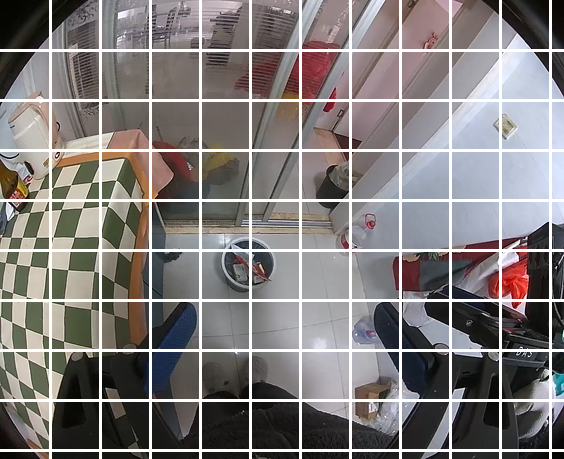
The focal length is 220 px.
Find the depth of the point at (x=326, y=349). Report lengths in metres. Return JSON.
{"estimate_m": 1.115}

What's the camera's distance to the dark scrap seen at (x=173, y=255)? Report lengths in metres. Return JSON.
{"estimate_m": 1.069}

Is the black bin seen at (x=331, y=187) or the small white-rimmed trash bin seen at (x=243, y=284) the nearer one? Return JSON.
{"estimate": "small white-rimmed trash bin"}

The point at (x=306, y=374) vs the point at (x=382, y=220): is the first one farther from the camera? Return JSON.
{"estimate": false}

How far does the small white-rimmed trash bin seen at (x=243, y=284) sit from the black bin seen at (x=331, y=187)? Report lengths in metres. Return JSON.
{"estimate_m": 0.897}

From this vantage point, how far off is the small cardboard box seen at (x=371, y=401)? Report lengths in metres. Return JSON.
{"estimate_m": 0.861}

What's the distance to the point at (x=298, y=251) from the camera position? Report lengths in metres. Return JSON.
{"estimate_m": 1.359}

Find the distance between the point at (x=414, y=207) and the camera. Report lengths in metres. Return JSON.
{"estimate_m": 0.975}

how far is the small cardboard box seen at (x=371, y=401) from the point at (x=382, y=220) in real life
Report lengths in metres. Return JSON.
{"estimate_m": 1.061}

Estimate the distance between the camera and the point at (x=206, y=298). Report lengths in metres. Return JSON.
{"estimate_m": 1.044}

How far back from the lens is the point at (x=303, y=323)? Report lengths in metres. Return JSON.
{"estimate_m": 1.151}

